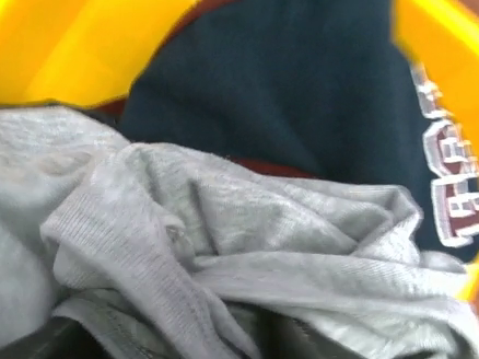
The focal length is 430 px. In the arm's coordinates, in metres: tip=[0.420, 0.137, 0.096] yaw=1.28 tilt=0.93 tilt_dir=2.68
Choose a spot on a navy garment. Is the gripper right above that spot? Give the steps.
Navy garment: at (290, 74)
Where the gripper would land: (184, 310)
Error right in the picture ≈ 0.035 m
Error up in the picture ≈ 0.082 m
Picture right, in the arm's axes = (cos(yaw), sin(yaw)) = (cos(1.28), sin(1.28)) = (0.287, 0.958)
Picture up, in the arm's axes = (-sin(yaw), cos(yaw)) = (-0.958, 0.287)
Move = error right × picture right + error up × picture up = 0.035 × (0.287, 0.958) + 0.082 × (-0.958, 0.287) = (-0.069, 0.057) m
Goal = tip + move = (0.420, 0.137) + (-0.069, 0.057) = (0.351, 0.194) m
Length of the move = √((-0.069)² + 0.057²) = 0.089 m
Lined up (within 0.02 m)? 0.089 ≥ 0.02, so no
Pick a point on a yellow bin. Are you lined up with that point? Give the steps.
Yellow bin: at (71, 38)
Where the gripper would land: (184, 310)
Error right in the picture ≈ -0.047 m
Error up in the picture ≈ 0.135 m
Picture right, in the arm's axes = (cos(yaw), sin(yaw)) = (cos(1.28), sin(1.28)) = (0.287, 0.958)
Picture up, in the arm's axes = (-sin(yaw), cos(yaw)) = (-0.958, 0.287)
Move = error right × picture right + error up × picture up = -0.047 × (0.287, 0.958) + 0.135 × (-0.958, 0.287) = (-0.143, -0.006) m
Goal = tip + move = (0.420, 0.137) + (-0.143, -0.006) = (0.277, 0.131) m
Length of the move = √((-0.143)² + (-0.006)²) = 0.143 m
Lined up (within 0.02 m)? 0.143 ≥ 0.02, so no
